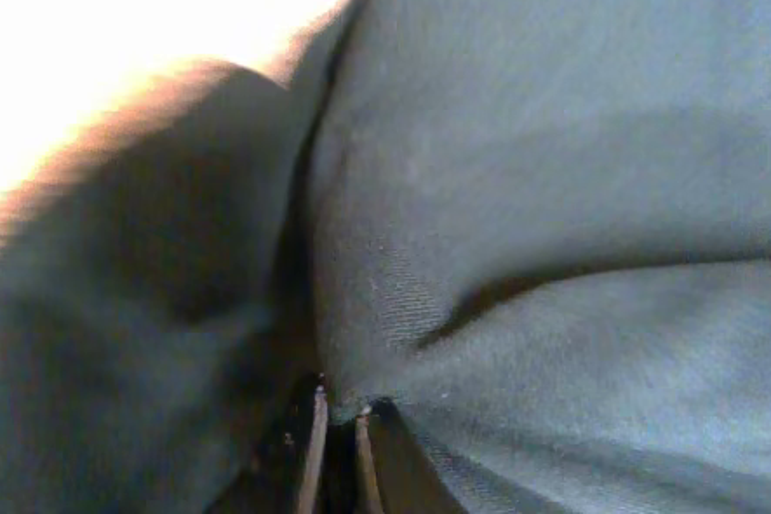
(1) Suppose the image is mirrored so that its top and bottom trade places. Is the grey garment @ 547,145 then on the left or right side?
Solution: right
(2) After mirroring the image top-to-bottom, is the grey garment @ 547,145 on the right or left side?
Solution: right
